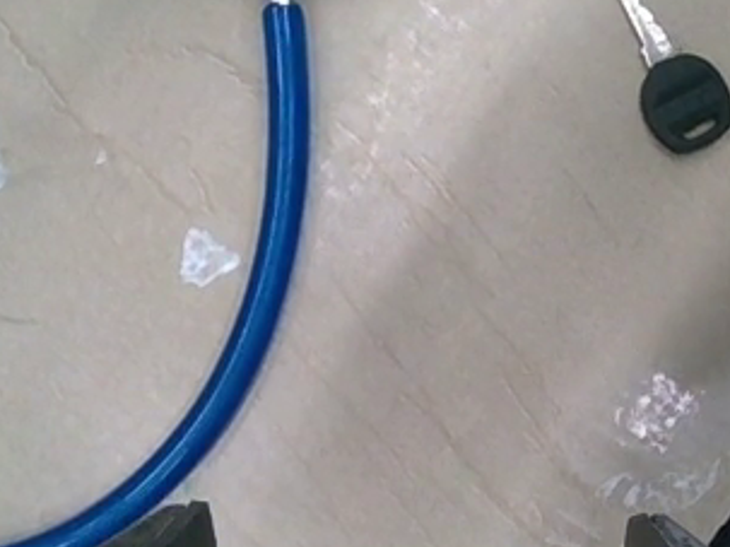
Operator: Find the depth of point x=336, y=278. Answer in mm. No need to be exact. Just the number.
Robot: 315
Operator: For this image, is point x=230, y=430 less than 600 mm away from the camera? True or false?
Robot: True.
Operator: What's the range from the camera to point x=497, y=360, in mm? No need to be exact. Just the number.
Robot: 315
